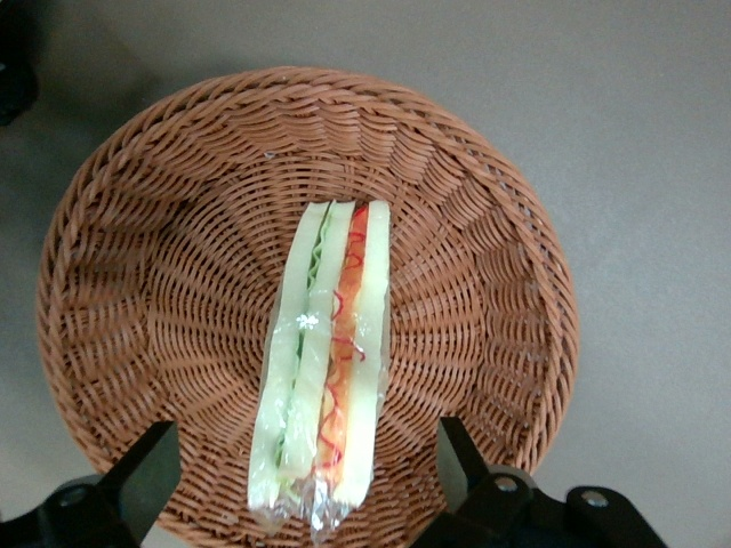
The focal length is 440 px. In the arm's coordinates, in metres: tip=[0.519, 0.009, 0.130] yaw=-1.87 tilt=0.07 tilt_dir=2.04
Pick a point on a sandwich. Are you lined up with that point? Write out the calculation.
Sandwich: pixel (326, 365)
Spot straight below the gripper: (341, 393)
Gap right in the image ≈ -0.007 m
Gap up in the image ≈ 0.009 m
Image right, in the arm's axes = (cos(yaw), sin(yaw)) = (cos(-1.87), sin(-1.87)) = (-0.295, -0.956)
Image up, in the arm's axes = (-sin(yaw), cos(yaw)) = (0.956, -0.295)
Move = gap right × image right + gap up × image up = -0.007 × (-0.295, -0.956) + 0.009 × (0.956, -0.295) = (0.011, 0.004) m
New position = tip + move = (0.519, 0.009) + (0.011, 0.004) = (0.530, 0.013) m
Distance to move = √(0.011² + 0.004²) = 0.012 m
Lined up (within 0.02 m)? 0.012 < 0.02, so yes
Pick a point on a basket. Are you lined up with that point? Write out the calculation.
Basket: pixel (480, 263)
Spot straight below the gripper: (341, 393)
Gap right in the image ≈ 0.073 m
Gap up in the image ≈ 0.040 m
Image right, in the arm's axes = (cos(yaw), sin(yaw)) = (cos(-1.87), sin(-1.87)) = (-0.295, -0.956)
Image up, in the arm's axes = (-sin(yaw), cos(yaw)) = (0.956, -0.295)
Move = gap right × image right + gap up × image up = 0.073 × (-0.295, -0.956) + 0.040 × (0.956, -0.295) = (0.017, -0.082) m
New position = tip + move = (0.519, 0.009) + (0.017, -0.082) = (0.536, -0.073) m
Distance to move = √(0.017² + (-0.082)²) = 0.084 m
Lined up (within 0.02 m)? 0.084 ≥ 0.02, so no
